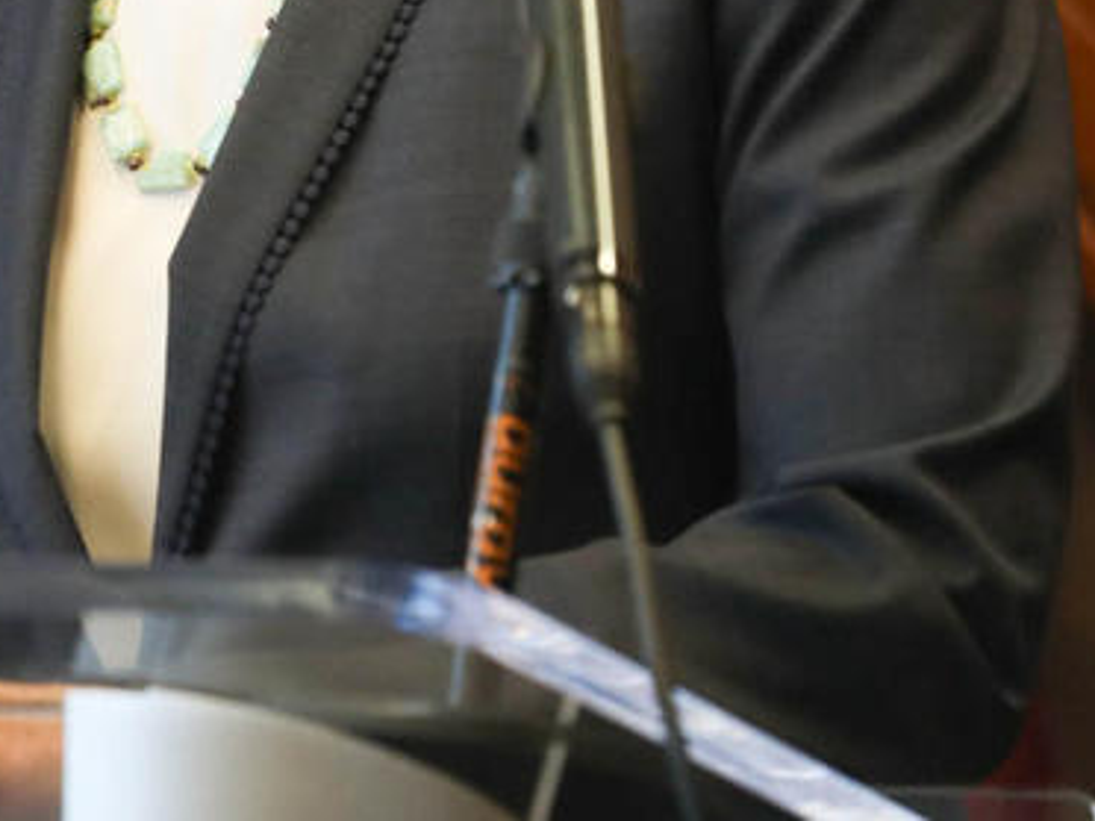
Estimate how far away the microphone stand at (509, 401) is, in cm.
305.1
